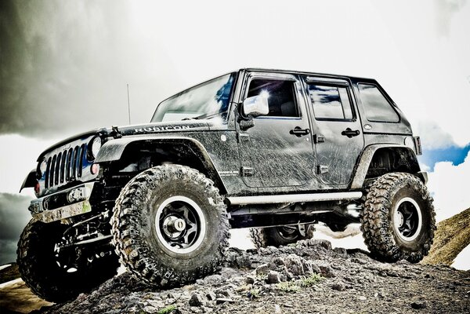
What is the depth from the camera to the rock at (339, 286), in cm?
329.7
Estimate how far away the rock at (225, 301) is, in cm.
290.8
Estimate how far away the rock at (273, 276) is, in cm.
324.4
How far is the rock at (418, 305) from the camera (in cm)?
290.8
